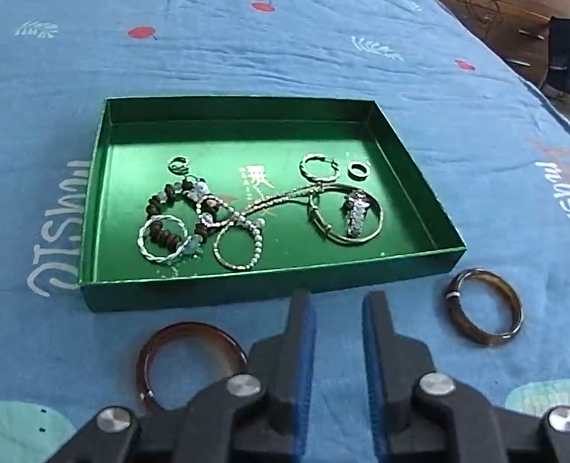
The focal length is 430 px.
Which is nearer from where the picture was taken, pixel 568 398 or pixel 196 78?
pixel 568 398

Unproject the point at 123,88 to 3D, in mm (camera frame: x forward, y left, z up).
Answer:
(455, 194, 162)

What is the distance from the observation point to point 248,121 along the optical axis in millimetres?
444

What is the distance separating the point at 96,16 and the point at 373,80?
1.505ft

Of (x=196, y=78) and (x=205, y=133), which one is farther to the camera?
(x=196, y=78)

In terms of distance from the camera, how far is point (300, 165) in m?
0.411

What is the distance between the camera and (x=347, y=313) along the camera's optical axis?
1.030 ft

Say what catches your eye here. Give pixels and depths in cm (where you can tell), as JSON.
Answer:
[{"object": "green tray", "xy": [435, 210], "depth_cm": 36.6}, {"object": "blue bedspread", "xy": [220, 30], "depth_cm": 59.8}, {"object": "red-brown bangle", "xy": [151, 359]}, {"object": "watch", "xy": [357, 211], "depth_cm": 36.5}, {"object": "dark brown bangle", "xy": [484, 308]}]

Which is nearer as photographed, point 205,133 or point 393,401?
point 393,401

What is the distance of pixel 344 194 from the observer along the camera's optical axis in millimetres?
396

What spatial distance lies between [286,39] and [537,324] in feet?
1.739

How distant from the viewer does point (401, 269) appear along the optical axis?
0.325 metres

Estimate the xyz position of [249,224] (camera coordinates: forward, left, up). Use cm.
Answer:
(34.6, 2.9, 0.5)

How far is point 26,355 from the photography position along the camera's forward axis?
0.249m

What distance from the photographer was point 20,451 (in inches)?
8.21

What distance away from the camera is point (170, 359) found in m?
0.273

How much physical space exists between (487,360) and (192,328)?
0.226 m

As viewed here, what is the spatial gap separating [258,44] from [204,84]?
15.1 cm
